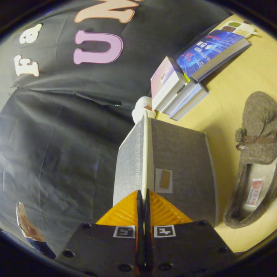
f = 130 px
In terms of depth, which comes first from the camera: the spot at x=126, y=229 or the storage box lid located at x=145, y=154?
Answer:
spot at x=126, y=229
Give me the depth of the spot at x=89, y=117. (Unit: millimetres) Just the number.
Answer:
885
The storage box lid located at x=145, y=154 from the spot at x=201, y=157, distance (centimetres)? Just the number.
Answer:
12.6
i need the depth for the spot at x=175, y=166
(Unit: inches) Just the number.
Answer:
7.2
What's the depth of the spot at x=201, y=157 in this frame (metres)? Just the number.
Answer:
0.221
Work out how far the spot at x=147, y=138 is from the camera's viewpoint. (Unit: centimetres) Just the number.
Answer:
18.1
